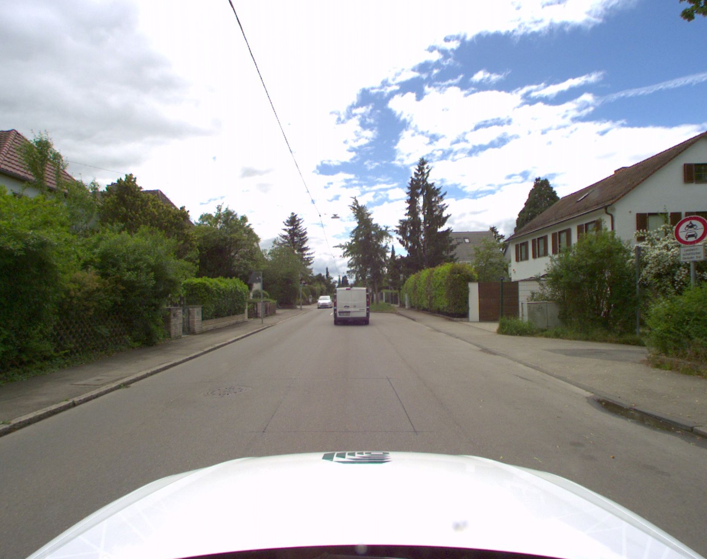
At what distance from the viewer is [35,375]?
25.8 feet

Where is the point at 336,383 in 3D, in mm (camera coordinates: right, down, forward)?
(-307, 1799, 7080)

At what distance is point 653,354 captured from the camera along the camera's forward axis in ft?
25.4

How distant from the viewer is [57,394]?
645 centimetres

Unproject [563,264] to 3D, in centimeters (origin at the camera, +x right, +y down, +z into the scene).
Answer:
(736, -51, 1449)

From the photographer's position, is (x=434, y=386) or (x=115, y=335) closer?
(x=434, y=386)

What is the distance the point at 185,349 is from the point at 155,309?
1722 mm

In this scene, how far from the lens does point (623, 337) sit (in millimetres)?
13455

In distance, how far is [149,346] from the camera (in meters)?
12.3

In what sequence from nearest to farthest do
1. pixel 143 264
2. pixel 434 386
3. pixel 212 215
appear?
pixel 434 386, pixel 143 264, pixel 212 215

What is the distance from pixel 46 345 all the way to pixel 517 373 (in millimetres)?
9490

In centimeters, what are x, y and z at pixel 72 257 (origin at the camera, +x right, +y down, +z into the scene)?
(-636, -49, 925)

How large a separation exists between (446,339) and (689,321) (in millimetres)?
7511

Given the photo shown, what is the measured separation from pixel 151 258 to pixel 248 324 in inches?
439

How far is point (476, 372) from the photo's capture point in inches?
319

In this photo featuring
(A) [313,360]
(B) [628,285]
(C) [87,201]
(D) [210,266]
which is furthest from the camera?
(D) [210,266]

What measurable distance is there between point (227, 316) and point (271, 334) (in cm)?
466

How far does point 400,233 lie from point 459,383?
1515 inches

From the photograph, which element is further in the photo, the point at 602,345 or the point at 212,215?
the point at 212,215

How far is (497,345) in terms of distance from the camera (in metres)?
12.1

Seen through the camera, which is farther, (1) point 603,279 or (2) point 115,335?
(1) point 603,279

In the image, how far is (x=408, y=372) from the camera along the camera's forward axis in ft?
26.3

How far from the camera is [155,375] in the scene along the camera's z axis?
337 inches
